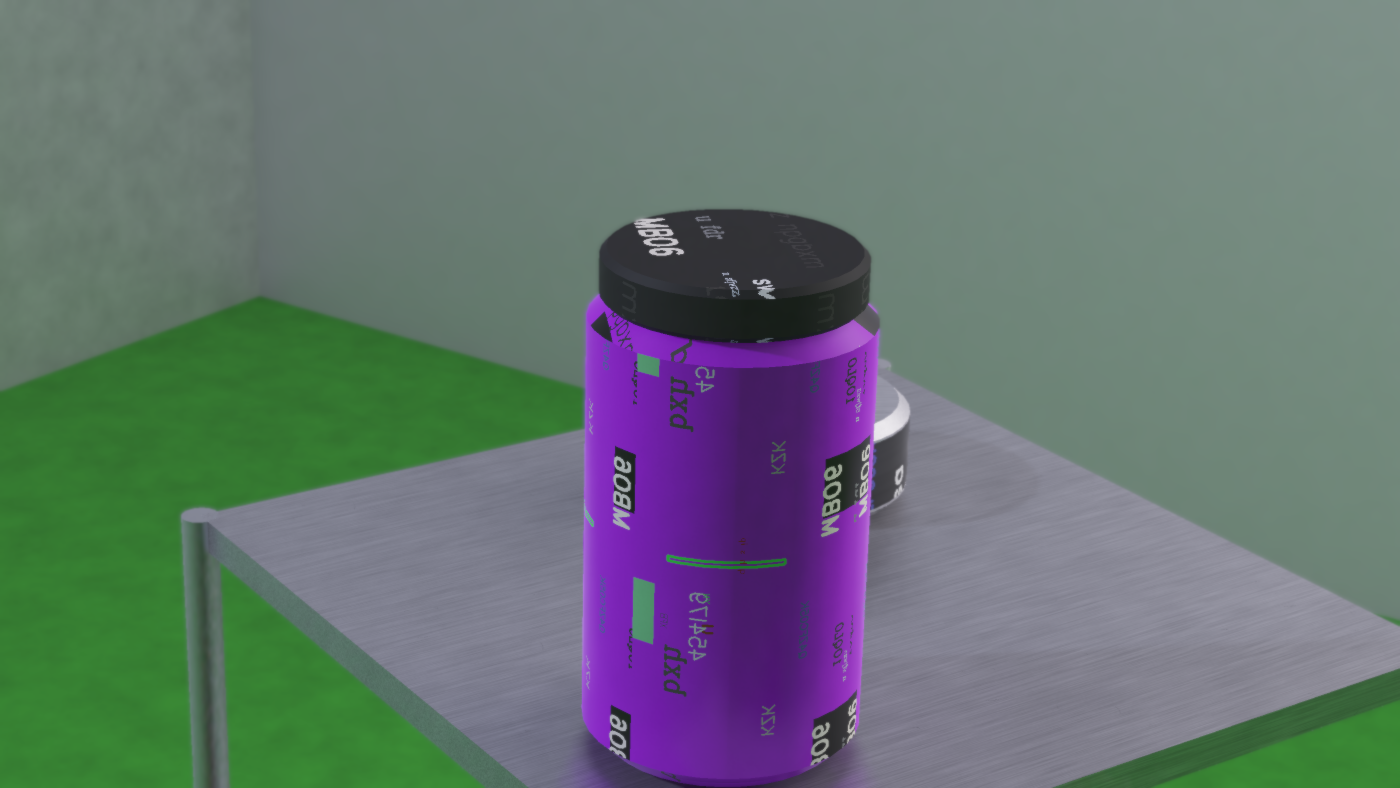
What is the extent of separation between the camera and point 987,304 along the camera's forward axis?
391.1cm

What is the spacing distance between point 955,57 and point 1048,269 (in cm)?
32.5

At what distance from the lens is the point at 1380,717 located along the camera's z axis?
3413mm

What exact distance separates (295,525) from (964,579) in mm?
229

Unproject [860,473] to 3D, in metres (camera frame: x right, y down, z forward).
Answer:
(0.045, 0.022, 0.757)

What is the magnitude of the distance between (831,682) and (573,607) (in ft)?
0.444

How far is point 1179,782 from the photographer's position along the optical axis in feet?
10.649

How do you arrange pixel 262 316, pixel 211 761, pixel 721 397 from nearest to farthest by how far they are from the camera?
pixel 721 397, pixel 211 761, pixel 262 316

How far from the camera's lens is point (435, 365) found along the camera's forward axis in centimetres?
448.0

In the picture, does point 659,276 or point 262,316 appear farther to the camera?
point 262,316

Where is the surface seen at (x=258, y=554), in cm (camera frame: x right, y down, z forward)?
(-14.8, 5.4, 91.3)

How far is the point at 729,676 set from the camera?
2.479 feet

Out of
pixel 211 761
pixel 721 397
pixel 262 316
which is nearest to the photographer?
pixel 721 397

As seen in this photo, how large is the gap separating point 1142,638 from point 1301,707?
0.059 meters

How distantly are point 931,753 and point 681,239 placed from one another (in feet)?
0.556

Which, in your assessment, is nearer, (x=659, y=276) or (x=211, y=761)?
(x=659, y=276)

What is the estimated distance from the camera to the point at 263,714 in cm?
334.5

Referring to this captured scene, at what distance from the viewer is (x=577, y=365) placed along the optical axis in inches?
173.07

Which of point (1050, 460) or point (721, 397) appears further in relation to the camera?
point (1050, 460)

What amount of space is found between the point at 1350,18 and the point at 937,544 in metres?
2.697

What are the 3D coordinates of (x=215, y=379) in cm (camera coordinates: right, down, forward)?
(-78.1, -2.3, 439.5)

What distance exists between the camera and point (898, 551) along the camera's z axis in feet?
3.047

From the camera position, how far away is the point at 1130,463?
3849 mm
